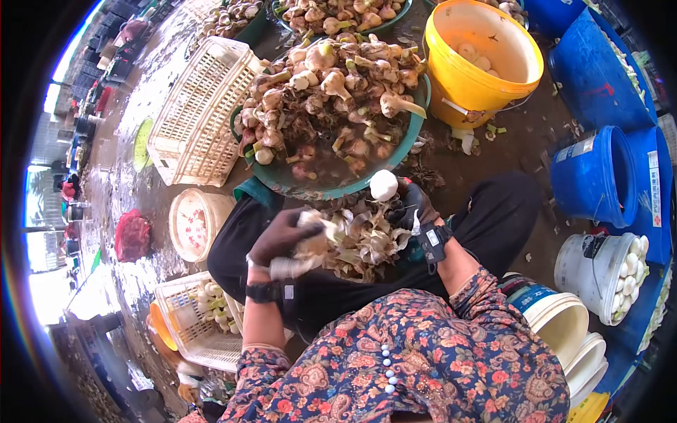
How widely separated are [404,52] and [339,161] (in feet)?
1.16

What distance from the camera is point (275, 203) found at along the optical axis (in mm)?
581

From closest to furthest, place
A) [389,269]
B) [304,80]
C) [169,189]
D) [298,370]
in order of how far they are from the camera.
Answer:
[298,370]
[304,80]
[389,269]
[169,189]

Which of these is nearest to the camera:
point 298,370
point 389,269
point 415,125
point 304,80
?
point 298,370

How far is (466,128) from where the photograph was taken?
63.9cm

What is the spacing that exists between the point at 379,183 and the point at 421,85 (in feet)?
1.14

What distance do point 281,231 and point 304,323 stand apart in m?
0.17

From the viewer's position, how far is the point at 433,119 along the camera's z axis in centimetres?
68.5

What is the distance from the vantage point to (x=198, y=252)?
68.0 cm

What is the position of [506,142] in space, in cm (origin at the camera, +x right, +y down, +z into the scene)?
(53.9, -25.7, 61.6)

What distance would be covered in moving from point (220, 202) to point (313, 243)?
1.665 feet

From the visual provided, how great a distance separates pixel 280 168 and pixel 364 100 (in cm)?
31.2

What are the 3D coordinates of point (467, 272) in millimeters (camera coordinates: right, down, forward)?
(191, 101, 333)

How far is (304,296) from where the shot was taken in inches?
14.18

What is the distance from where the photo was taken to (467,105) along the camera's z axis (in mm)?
469

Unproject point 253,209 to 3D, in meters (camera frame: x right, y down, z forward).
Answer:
(-0.253, -0.011, 0.495)

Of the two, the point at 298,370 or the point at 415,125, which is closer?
the point at 298,370

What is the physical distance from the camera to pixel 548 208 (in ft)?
1.87

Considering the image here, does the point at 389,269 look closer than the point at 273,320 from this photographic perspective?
No

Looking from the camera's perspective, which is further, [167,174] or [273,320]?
[167,174]

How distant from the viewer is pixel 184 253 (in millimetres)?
607

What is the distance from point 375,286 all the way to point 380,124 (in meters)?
0.42

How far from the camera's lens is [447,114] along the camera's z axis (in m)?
0.65
